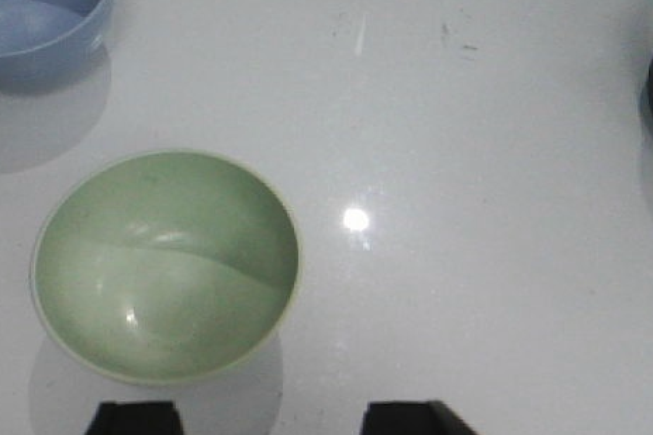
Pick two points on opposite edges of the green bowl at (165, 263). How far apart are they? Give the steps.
Real size ≈ 13.0 cm
Edges: (33, 267), (297, 267)
Size in pixels = 297 - 33 = 264 px
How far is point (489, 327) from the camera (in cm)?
38.8
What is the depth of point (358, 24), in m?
0.498
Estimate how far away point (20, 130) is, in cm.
45.7
